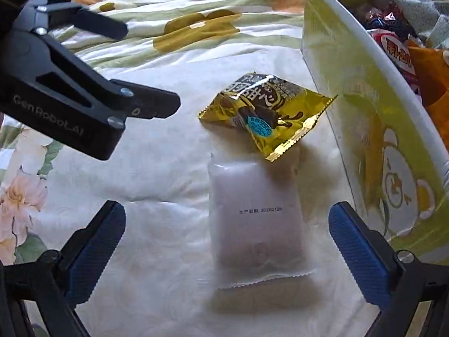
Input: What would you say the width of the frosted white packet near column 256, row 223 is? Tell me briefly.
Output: Roughly 6.3 centimetres.
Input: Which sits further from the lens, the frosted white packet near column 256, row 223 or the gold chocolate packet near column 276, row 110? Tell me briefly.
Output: The gold chocolate packet lies farther out.
